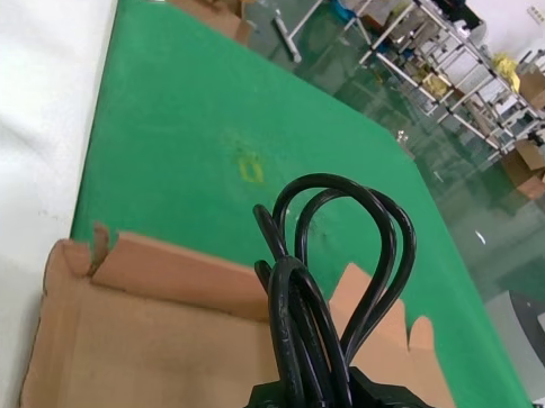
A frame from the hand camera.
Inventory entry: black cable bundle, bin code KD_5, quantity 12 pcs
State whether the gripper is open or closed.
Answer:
The gripper appears to be closed on a bundle of black cable.
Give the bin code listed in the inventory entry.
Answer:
KD_5
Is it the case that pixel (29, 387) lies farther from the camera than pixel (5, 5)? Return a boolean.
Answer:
false
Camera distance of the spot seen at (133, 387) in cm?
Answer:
27.6cm
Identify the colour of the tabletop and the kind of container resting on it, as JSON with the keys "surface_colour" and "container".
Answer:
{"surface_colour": "green", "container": "open cardboard box"}
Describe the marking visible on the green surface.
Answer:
A faint yellow squarish mark
